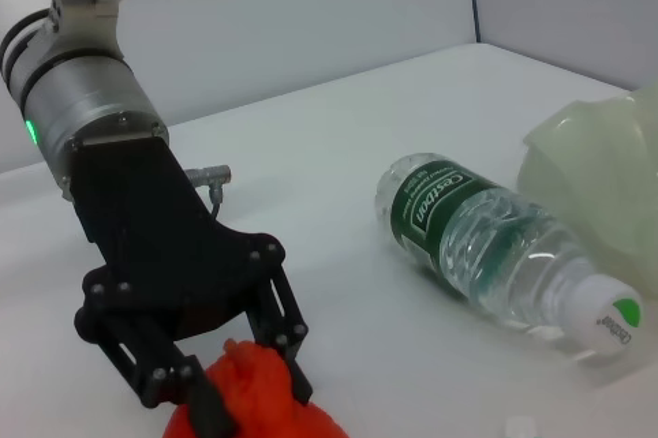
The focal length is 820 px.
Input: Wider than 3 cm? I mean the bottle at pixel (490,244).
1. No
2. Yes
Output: 2
